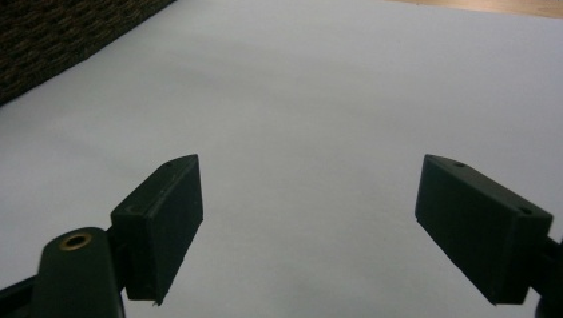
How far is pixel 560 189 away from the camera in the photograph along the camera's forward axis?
0.189 m

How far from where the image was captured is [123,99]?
0.922ft

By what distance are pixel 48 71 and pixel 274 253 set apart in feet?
1.037

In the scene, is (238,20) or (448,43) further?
(238,20)

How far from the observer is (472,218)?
75mm

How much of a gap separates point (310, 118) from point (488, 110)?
146mm

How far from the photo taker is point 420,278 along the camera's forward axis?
16.1 centimetres

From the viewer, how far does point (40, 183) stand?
0.223 metres

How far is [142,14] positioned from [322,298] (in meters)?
0.398

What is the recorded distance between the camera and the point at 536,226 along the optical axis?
64mm

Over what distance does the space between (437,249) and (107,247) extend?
0.565 feet

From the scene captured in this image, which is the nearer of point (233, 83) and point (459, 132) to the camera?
point (459, 132)

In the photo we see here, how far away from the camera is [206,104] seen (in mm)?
265

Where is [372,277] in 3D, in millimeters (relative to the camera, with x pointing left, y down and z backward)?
(-51, 66, -163)

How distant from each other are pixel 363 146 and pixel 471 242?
15.0cm

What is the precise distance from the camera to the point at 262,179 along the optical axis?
209mm

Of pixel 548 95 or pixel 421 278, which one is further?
pixel 548 95

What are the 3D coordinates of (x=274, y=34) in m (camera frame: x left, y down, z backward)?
(0.008, -0.143, -0.332)

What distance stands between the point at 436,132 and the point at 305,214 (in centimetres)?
12.4

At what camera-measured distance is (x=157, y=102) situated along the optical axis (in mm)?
273

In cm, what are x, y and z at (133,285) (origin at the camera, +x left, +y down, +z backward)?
(3.6, 3.0, -6.9)

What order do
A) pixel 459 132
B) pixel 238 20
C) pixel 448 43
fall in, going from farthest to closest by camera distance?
pixel 238 20
pixel 448 43
pixel 459 132

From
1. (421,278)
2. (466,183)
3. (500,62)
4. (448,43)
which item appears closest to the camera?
(466,183)
